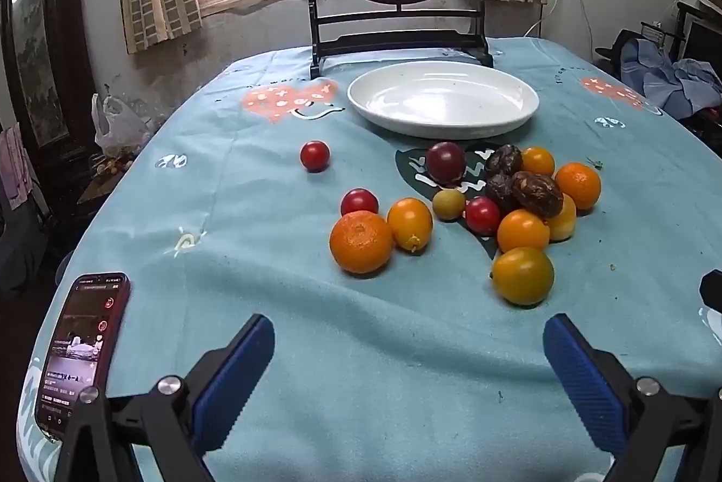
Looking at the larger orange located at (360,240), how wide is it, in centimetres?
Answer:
4.4 cm
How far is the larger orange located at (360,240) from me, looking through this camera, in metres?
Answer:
0.221 m
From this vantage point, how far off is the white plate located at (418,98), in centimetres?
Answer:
45.5 cm
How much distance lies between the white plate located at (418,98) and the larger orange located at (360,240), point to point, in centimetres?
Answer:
30.4 cm
